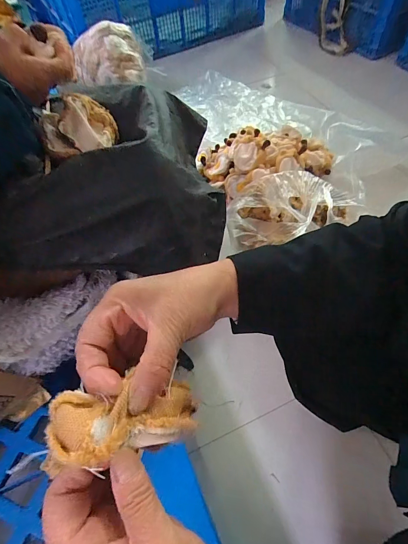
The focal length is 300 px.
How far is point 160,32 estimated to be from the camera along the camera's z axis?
1.39m

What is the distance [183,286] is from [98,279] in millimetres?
349

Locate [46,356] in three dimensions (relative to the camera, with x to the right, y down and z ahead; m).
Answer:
(-0.254, 0.137, 0.481)

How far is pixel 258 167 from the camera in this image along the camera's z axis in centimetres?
84.2

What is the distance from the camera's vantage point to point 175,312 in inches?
7.86

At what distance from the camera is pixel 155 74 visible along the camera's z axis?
1197 millimetres

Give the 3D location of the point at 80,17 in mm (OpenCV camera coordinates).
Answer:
(-475, -980, 1223)

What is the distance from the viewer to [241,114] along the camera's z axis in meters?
1.17

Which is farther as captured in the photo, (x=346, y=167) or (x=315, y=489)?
(x=346, y=167)

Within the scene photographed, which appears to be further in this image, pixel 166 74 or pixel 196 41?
pixel 196 41

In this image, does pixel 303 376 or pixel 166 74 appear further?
pixel 166 74

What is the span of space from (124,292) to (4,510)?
499mm

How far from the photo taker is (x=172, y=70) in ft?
4.03

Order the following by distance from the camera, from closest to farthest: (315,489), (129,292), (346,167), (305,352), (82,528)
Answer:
(82,528) → (129,292) → (305,352) → (315,489) → (346,167)

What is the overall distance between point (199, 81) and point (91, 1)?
485 millimetres

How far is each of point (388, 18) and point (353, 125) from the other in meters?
0.75

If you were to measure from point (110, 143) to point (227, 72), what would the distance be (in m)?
1.00

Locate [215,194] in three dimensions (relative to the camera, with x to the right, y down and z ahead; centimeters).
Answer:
(2.2, -13.6, 53.2)

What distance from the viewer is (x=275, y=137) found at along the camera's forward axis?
96.1cm

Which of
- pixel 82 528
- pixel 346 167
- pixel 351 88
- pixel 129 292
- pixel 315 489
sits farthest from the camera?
pixel 351 88

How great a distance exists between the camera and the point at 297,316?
13.21 inches

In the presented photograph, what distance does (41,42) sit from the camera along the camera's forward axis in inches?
15.63

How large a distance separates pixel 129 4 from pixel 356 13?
979 millimetres
